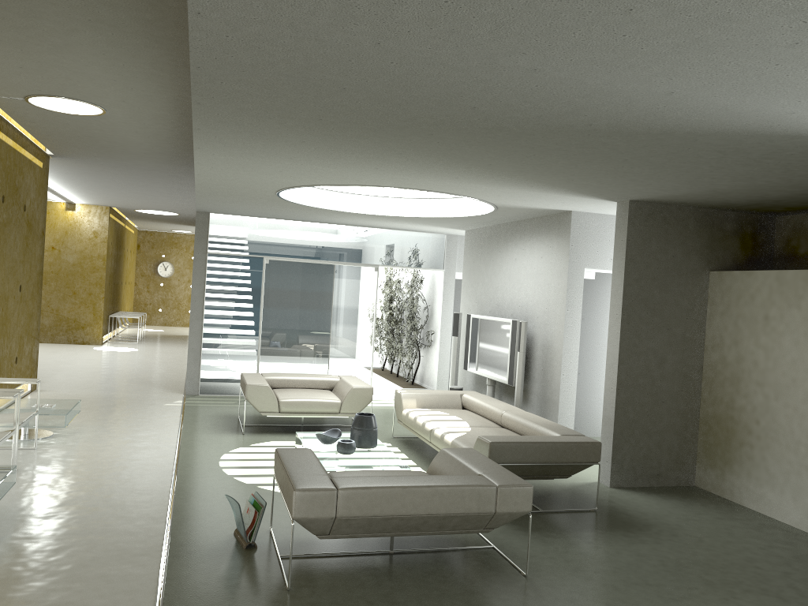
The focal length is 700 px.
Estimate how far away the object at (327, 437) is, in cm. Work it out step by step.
Endpoints: (317, 438), (341, 432)
Physical size ≈ 24.4 cm
Size in the image = sqrt((341 - 317)^2 + (438 - 432)^2) = 25 px
Depth = focal length * physical size / size in the image = 700 * 24.4 / 25 = 683.2 cm
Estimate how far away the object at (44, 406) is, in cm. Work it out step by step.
Endpoints: (32, 406), (56, 405)
Physical size ≈ 24.1 cm
Size in the image = sqrt((56 - 32)^2 + (406 - 405)^2) = 24 px
Depth = focal length * physical size / size in the image = 700 * 24.1 / 24 = 702.9 cm
